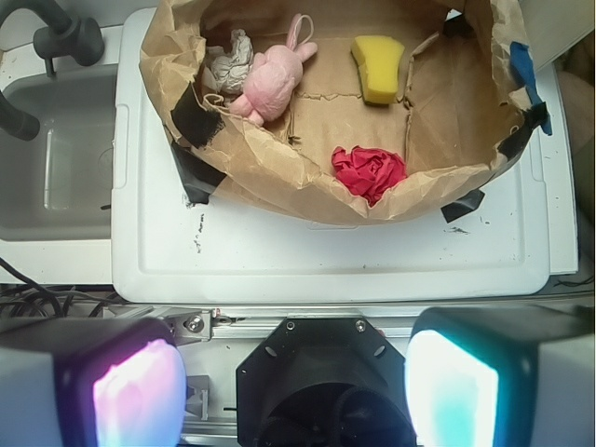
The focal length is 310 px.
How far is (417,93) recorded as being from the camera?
0.276m

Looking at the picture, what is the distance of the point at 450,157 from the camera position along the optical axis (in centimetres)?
27.2

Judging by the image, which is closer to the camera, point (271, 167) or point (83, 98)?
point (271, 167)

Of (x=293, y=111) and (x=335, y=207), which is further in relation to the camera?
(x=293, y=111)

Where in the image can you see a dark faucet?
[66,37]

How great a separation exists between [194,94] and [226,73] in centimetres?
10.2

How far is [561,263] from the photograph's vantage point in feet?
0.874

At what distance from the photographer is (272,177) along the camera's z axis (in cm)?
16.6

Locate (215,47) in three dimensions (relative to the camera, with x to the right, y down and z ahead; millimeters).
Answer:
(-60, -159, 264)

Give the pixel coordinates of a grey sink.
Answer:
(57,158)

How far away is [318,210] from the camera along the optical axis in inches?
6.78

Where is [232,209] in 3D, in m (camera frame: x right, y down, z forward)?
(-0.046, -0.017, 0.280)

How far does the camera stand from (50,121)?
33.9 centimetres

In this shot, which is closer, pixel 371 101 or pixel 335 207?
pixel 335 207

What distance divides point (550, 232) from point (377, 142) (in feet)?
0.606

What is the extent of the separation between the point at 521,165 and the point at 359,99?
0.165 meters

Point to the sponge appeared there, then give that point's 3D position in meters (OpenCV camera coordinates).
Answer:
(376, 68), at (0.079, -0.135, 0.254)

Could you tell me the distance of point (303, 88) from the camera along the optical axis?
0.927ft

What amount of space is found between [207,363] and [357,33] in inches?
13.34

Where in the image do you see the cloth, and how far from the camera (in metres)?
(369, 172), 0.238 metres

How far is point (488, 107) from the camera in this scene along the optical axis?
0.845 feet

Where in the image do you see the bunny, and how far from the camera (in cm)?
(271, 81), 24.1 cm
